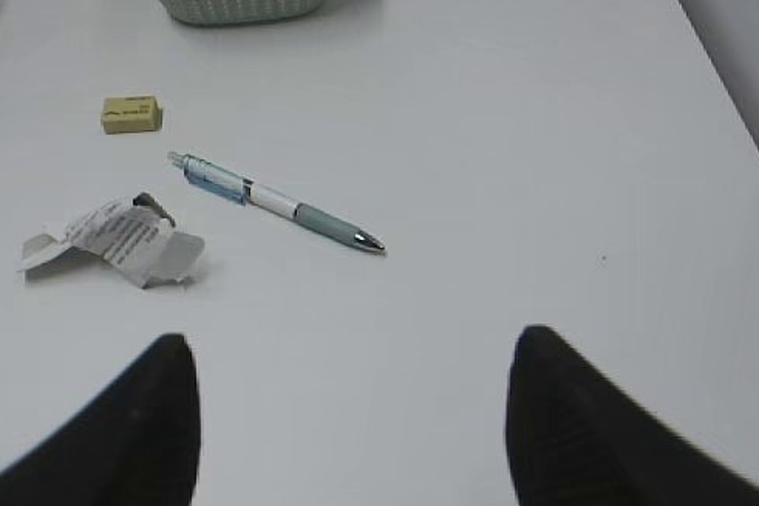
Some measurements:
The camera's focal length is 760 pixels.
Determine whether the blue pen at [275, 201] is within 20 inches of the end-effector fingertips.
Yes

What's the camera depth reading for the waste paper at [115, 237] in inches?
About 15.4 inches

What direction, left or right, puts the gripper in line with the waste paper at [115, 237]?
Left

